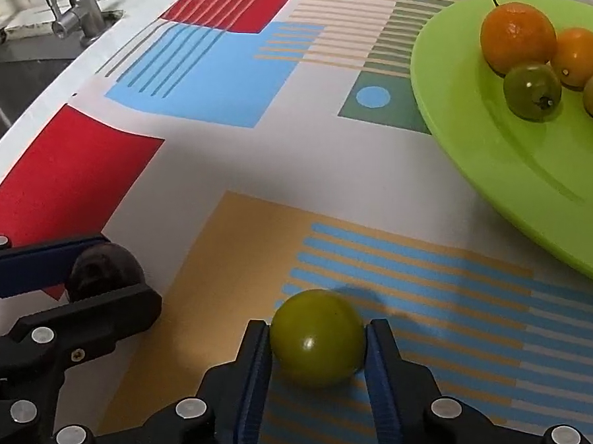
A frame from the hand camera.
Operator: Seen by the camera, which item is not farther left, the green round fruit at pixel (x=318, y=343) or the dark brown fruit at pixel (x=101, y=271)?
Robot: The green round fruit.
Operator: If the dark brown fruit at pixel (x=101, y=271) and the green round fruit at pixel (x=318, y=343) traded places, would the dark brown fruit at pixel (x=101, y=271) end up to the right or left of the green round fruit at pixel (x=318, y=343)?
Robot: Right.
